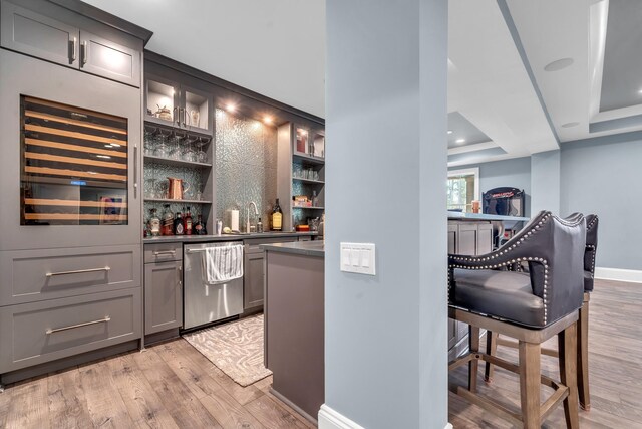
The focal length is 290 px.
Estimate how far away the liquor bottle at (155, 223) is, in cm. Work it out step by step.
Edges: (154, 207), (154, 236)
Actual size ≈ 29.9 cm
Apparent size = 236 - 207 = 29 px
Depth = focal length × actual size / apparent size = 290 × 29.9 / 29 = 299.0 cm
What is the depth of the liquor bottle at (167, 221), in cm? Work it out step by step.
Edges: (168, 204), (166, 235)
Actual size ≈ 34.6 cm
Apparent size = √((168 - 166)² + (235 - 204)²) = 31 px
Depth = focal length × actual size / apparent size = 290 × 34.6 / 31 = 323.7 cm
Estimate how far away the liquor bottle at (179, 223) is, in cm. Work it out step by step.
Edges: (178, 211), (178, 235)
Actual size ≈ 25.9 cm
Apparent size = 235 - 211 = 24 px
Depth = focal length × actual size / apparent size = 290 × 25.9 / 24 = 313.0 cm
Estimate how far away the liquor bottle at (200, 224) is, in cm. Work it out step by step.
Edges: (198, 214), (199, 235)
Actual size ≈ 23.5 cm
Apparent size = √((199 - 198)² + (235 - 214)²) = 21 px
Depth = focal length × actual size / apparent size = 290 × 23.5 / 21 = 324.5 cm
